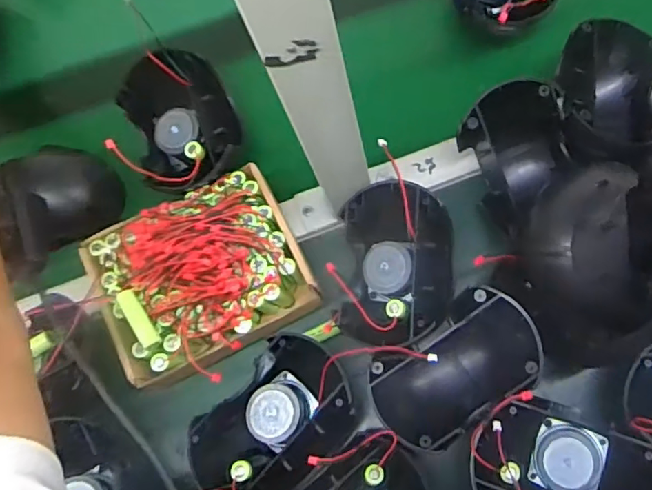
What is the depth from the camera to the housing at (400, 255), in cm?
45.0
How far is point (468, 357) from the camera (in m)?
0.403
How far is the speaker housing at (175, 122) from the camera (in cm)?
50.1
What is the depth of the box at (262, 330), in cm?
46.6
